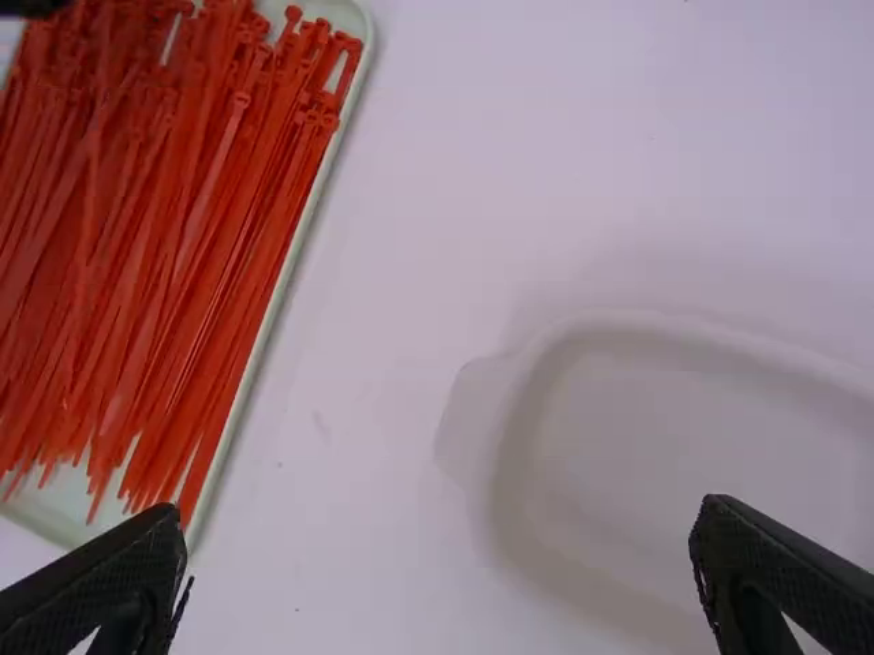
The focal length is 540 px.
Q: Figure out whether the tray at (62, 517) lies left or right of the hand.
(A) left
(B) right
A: A
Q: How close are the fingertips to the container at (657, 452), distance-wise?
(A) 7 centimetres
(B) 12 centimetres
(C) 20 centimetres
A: C
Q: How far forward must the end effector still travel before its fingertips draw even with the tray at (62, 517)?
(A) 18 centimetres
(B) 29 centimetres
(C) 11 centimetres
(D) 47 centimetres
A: A
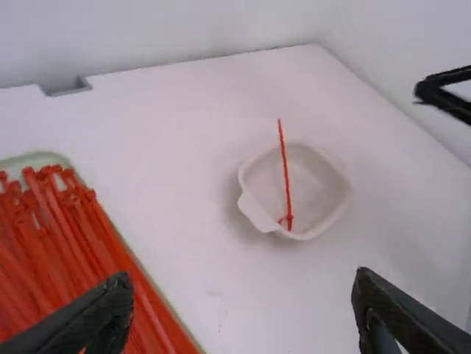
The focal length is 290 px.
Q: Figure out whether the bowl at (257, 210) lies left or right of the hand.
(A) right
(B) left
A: A
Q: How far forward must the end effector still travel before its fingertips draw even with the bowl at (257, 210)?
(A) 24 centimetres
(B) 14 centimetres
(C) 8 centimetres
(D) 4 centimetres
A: A
